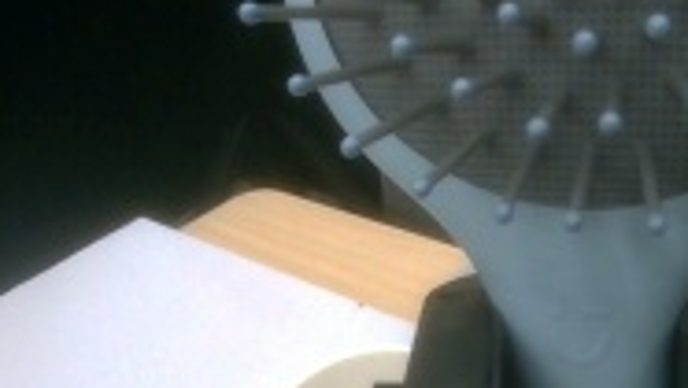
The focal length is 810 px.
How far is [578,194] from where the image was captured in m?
0.081

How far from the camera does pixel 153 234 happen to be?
57.1cm

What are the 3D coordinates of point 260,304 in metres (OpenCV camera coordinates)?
(-0.046, 0.065, 0.481)

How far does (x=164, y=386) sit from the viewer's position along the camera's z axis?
43.3 centimetres

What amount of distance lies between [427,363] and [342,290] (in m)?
0.427

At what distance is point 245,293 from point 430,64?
1.374 feet

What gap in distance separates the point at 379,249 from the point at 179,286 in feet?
0.416

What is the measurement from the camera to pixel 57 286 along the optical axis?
1.756 ft

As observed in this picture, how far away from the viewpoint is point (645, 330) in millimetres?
83

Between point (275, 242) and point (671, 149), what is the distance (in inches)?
19.65

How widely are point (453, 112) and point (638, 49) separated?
0.020 m

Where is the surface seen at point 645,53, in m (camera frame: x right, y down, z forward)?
(0.030, -0.014, 0.079)

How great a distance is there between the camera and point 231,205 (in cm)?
63.0

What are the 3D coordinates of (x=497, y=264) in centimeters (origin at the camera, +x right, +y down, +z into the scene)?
(1.7, 0.8, 8.8)

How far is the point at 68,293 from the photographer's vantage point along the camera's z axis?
1.722 feet

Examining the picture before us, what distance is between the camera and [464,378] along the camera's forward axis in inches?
3.08

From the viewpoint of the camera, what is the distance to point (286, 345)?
445 mm
